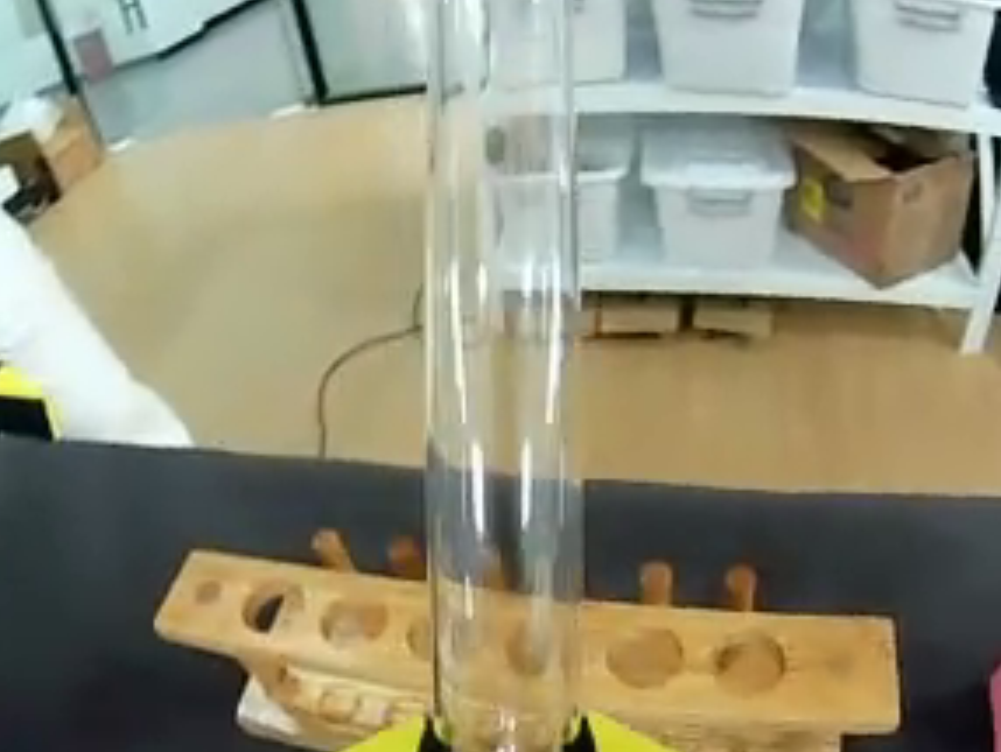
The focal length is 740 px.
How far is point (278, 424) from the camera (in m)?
1.65
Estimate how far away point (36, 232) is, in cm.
282.2
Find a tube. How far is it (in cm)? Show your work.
Position in the image: (498, 96)
Edges: (428, 507), (579, 507)
Apparent span = 579 - 428 = 151 px
Physical span ≈ 2.1 cm
Depth = focal length × physical span / apparent span = 740 × 2.1 / 151 = 10.3 cm
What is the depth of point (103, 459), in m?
0.42
